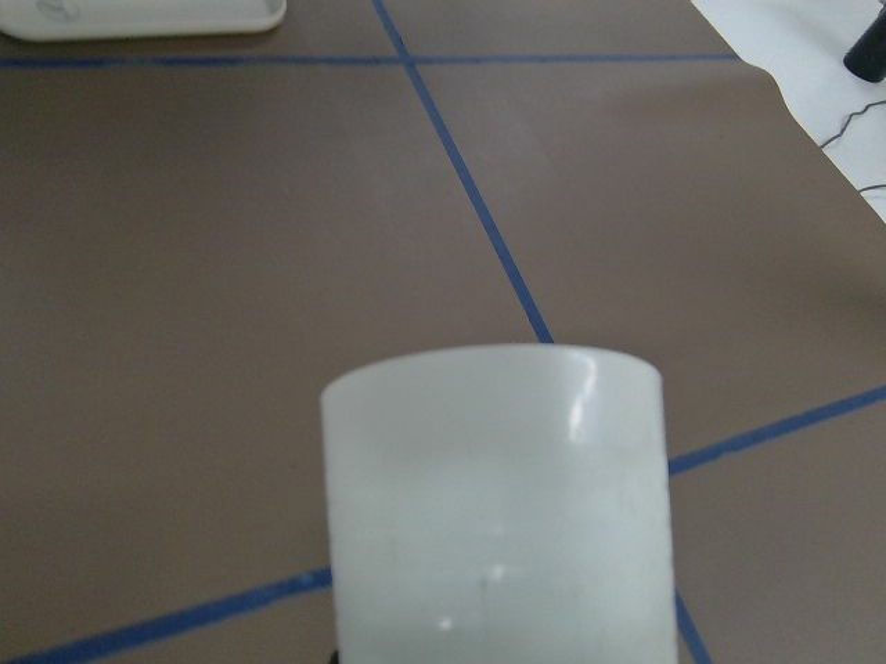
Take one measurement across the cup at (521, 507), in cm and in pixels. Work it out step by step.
True size: about 6.2 cm
Edge pixels: (326, 517), (669, 500)
Apparent size = sqrt((669 - 326)^2 + (517 - 500)^2) = 343 px
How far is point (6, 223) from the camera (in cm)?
37.3
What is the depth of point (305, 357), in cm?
37.4
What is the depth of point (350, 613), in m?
0.108
